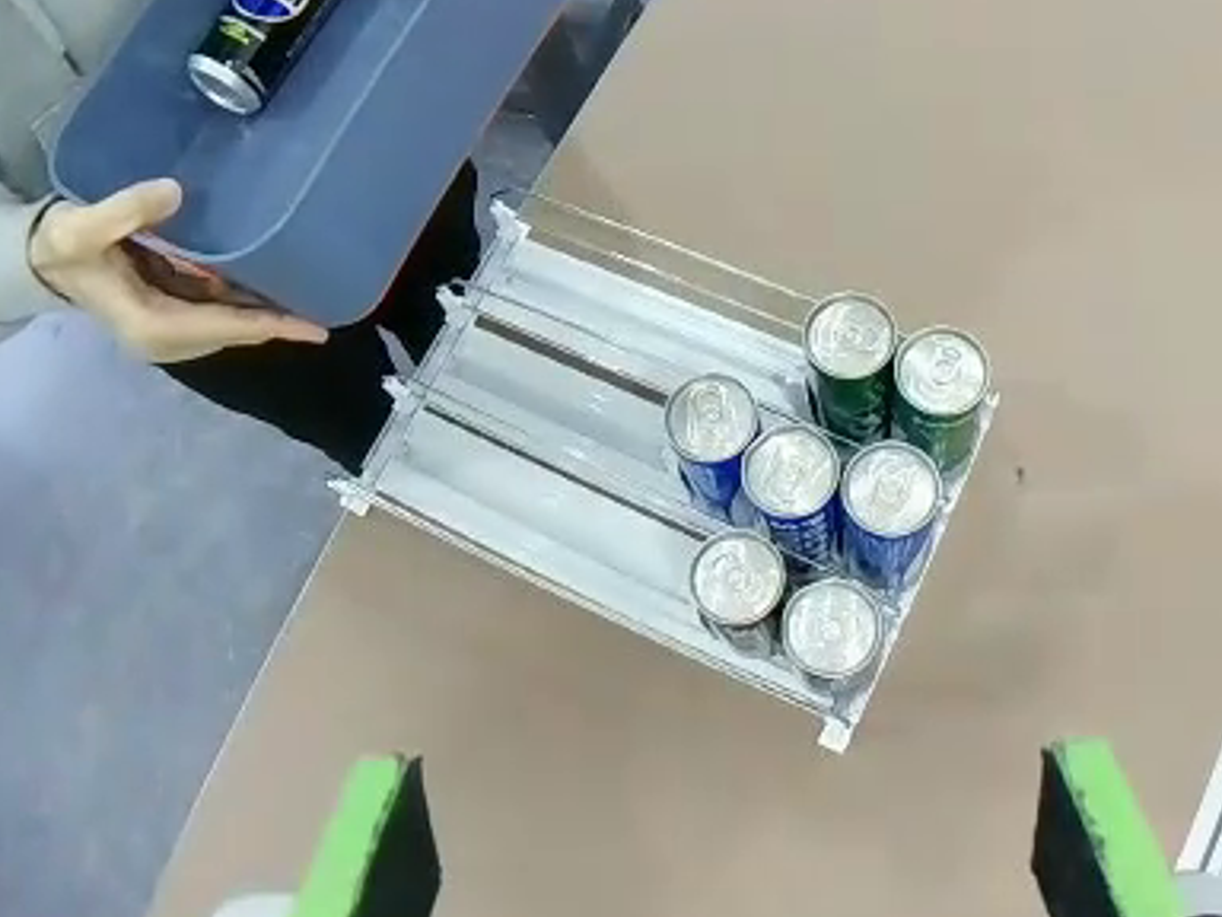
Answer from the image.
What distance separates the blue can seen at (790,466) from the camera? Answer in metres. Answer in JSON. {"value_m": 0.597}
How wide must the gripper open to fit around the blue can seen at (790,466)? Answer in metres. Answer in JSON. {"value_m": 0.045}
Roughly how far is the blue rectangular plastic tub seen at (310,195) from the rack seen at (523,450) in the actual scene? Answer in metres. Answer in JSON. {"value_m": 0.305}
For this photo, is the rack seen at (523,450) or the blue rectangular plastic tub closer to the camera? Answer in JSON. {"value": "blue rectangular plastic tub"}
